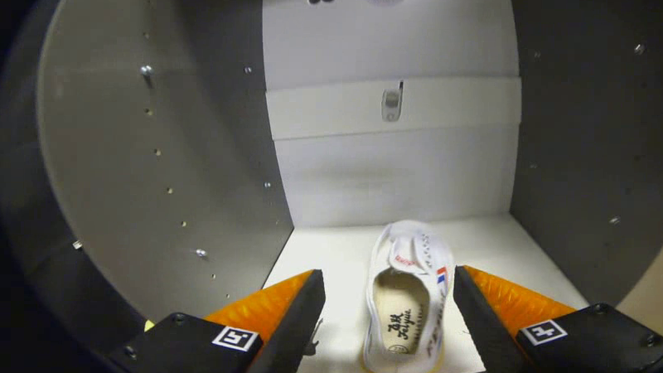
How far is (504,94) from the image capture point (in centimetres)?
28.0

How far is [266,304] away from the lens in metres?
0.116

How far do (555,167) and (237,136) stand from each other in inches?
13.95

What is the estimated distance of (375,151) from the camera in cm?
34.9

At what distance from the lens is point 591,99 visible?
146 mm

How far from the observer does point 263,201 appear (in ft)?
1.084

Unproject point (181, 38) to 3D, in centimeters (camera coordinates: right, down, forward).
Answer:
(-12.8, -12.4, 15.9)

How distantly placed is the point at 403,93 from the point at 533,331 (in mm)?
314

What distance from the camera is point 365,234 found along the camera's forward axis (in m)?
0.386

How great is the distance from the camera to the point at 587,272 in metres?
0.169

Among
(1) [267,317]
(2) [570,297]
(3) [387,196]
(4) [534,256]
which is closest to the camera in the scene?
(1) [267,317]

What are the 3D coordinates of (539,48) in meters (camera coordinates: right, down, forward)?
(0.232, -0.181, 0.204)

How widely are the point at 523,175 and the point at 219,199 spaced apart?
0.372 m

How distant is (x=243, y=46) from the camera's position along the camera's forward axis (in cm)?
26.3

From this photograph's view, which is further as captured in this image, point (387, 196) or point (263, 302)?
point (387, 196)

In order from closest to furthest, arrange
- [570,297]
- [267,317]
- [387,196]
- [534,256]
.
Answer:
[267,317]
[570,297]
[534,256]
[387,196]

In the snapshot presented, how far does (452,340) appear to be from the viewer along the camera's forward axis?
0.617 ft

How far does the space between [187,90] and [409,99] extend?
0.828 feet

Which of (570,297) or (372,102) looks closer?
(570,297)

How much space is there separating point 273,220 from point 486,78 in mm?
349

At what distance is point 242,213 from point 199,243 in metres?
0.083

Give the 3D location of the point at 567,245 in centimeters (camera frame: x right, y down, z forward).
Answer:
(25.0, 8.6, 20.9)
